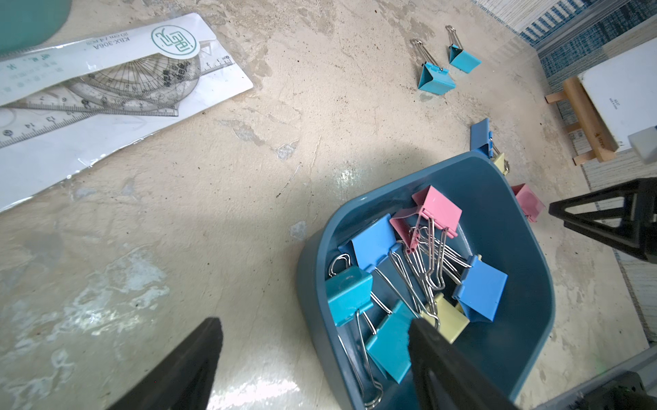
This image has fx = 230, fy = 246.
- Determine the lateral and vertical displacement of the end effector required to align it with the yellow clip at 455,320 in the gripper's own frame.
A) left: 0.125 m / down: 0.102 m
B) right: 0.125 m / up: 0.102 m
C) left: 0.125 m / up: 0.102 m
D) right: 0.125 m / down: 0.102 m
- D
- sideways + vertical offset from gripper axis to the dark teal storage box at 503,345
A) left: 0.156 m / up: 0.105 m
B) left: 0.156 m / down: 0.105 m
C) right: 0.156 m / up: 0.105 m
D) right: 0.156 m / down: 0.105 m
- D
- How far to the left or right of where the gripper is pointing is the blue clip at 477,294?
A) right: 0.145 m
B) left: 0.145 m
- A
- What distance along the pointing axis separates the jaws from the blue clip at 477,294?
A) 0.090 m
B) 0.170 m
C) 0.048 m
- A
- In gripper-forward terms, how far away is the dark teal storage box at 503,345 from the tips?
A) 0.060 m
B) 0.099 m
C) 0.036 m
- A
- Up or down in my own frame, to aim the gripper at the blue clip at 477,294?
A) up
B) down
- B
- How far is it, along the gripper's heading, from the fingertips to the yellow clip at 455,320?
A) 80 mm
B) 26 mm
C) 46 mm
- A
